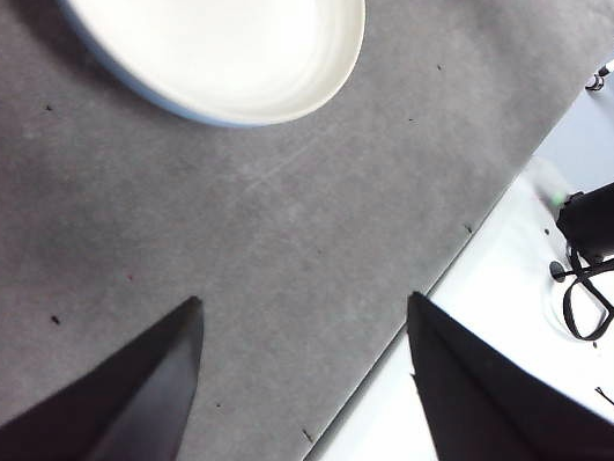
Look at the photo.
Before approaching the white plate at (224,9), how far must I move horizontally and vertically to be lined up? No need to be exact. left: 6 cm and up: 6 cm
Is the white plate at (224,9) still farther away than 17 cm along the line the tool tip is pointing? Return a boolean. true
